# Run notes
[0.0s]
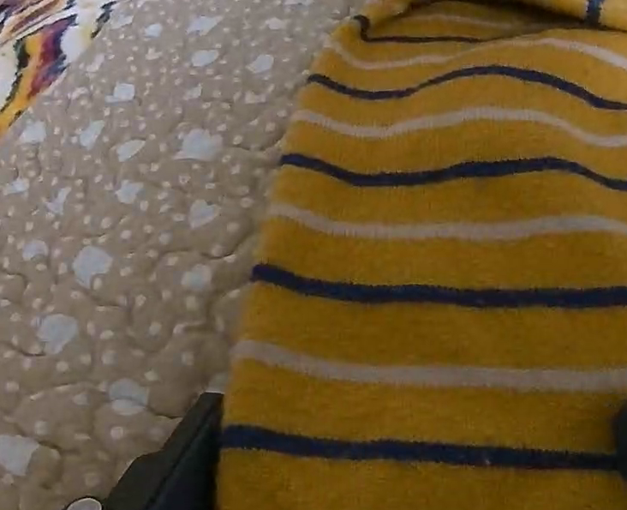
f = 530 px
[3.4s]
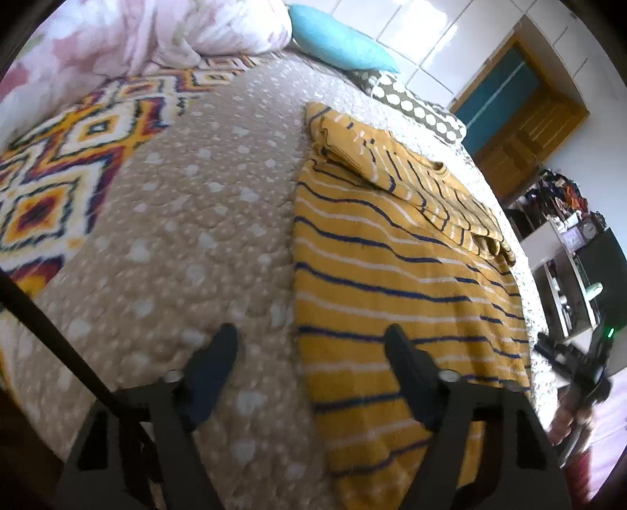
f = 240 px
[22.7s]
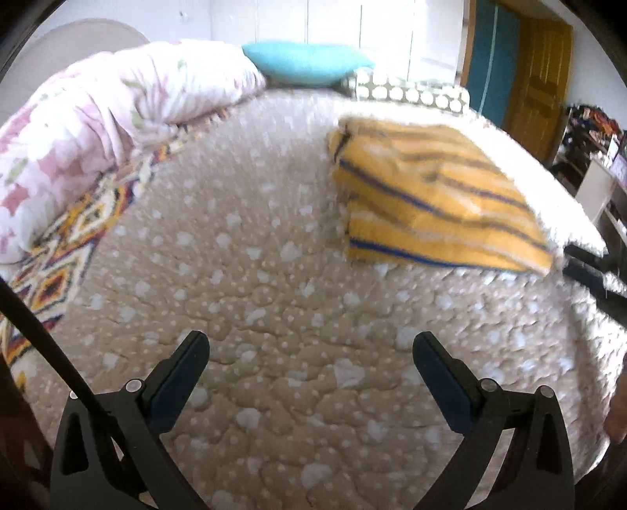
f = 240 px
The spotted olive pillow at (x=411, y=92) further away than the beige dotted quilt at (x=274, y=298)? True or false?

true

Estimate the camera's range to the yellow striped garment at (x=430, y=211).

15.5 cm

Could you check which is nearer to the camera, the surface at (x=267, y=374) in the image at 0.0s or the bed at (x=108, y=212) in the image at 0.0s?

the surface at (x=267, y=374) in the image at 0.0s

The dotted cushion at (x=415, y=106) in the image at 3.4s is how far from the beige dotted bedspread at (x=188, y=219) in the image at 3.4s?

79.4 cm

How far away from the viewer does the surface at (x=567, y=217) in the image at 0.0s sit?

12.5 cm

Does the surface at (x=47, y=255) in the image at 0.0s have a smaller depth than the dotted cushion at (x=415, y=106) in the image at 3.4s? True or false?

true

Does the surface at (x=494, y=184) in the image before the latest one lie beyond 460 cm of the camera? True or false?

false

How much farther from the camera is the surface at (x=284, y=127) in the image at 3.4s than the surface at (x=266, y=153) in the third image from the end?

8.8 cm

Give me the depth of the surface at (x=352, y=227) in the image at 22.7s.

16.2 cm

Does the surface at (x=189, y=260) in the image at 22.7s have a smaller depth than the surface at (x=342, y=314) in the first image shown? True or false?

false

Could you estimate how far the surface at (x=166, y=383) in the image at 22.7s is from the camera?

6.4 cm

